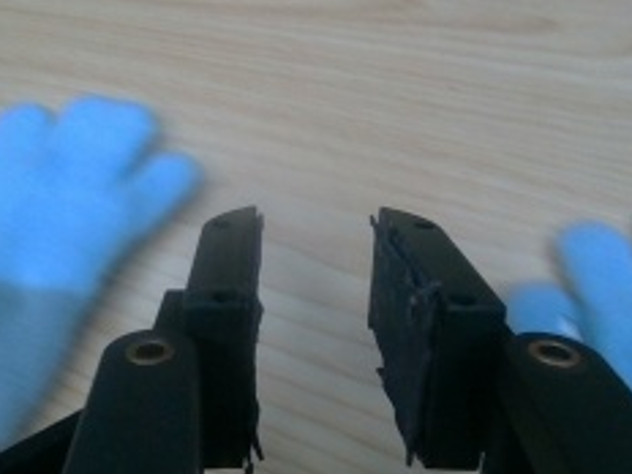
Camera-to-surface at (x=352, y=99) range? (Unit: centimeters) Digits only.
19.8

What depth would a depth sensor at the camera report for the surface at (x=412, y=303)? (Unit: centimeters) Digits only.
8.7

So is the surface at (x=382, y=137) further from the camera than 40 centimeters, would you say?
no

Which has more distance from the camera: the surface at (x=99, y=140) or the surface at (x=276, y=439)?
surface at (x=99, y=140)

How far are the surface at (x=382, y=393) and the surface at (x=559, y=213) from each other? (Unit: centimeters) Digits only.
7.5

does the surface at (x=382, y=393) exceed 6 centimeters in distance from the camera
yes

